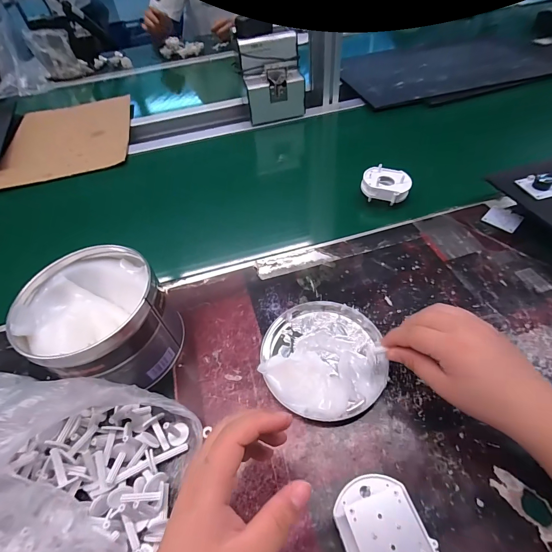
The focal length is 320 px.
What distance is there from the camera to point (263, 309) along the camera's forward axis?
387mm

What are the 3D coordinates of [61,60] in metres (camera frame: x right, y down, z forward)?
(-0.706, -0.709, 1.041)

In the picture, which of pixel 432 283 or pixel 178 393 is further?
pixel 432 283

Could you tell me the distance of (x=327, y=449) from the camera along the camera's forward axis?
0.286 metres

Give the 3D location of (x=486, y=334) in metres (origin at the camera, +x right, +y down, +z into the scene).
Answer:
(0.160, 0.045, 0.241)

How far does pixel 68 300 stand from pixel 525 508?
446 mm

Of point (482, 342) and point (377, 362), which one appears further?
point (377, 362)

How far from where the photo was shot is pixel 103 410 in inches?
12.30

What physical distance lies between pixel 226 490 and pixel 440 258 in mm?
367

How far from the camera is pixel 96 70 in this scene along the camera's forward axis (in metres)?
1.095

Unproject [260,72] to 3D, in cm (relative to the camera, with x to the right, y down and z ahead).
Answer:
(-3.3, -43.5, 67.6)

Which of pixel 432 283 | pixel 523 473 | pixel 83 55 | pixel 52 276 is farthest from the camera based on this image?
pixel 83 55

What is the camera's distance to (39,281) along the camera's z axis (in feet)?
1.034

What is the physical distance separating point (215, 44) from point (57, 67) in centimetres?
53.5

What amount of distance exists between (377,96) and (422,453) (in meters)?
0.733

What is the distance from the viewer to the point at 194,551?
0.566 feet

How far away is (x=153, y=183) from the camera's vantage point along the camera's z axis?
757 mm

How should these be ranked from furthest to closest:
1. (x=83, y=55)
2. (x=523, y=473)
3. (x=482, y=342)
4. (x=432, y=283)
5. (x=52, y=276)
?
(x=83, y=55), (x=432, y=283), (x=52, y=276), (x=523, y=473), (x=482, y=342)

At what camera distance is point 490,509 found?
0.812 feet

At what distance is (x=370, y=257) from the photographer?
42.6 cm

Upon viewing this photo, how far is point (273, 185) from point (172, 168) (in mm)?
287

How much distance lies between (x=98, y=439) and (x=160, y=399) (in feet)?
0.201
